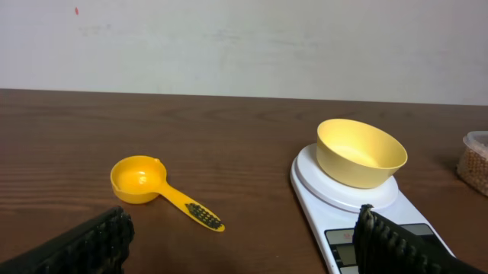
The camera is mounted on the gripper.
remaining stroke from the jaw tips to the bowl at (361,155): 10.1 in
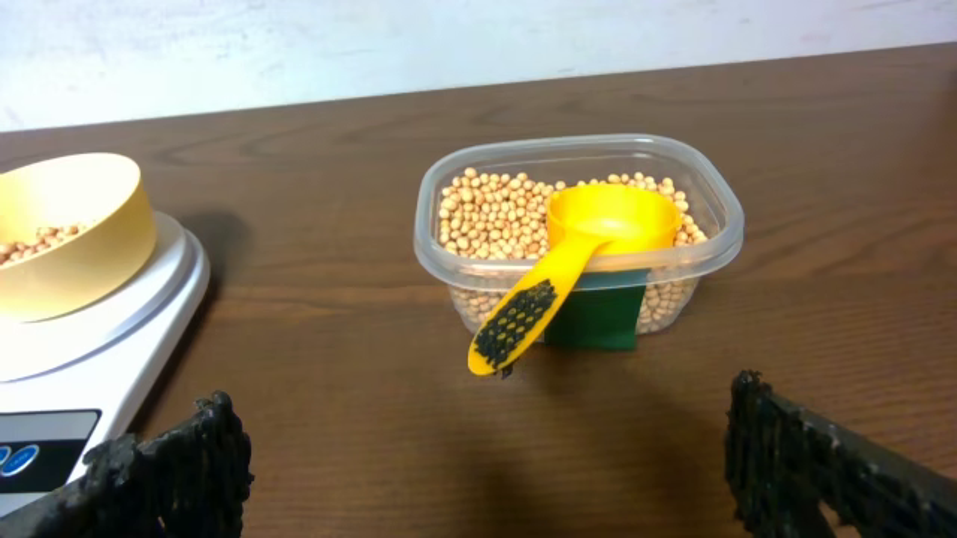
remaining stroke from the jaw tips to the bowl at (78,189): 9.1 in
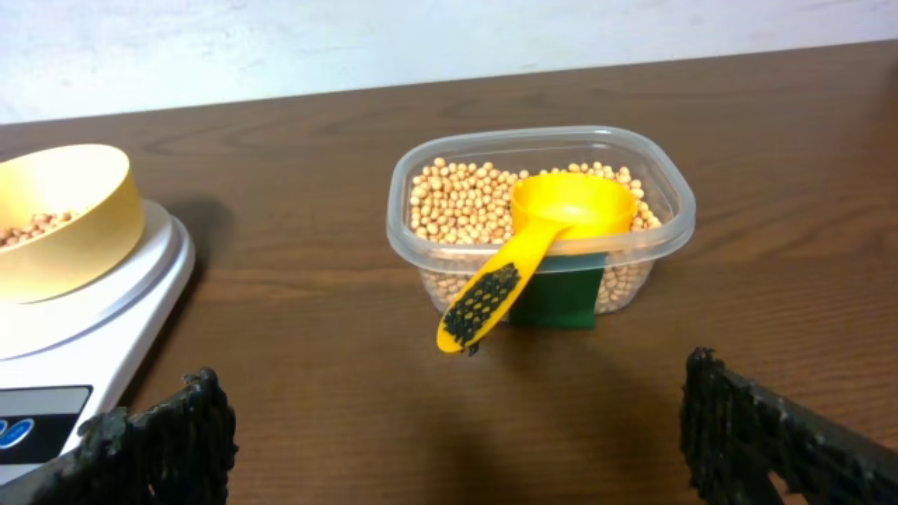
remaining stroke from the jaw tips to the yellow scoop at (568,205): 7.0 in
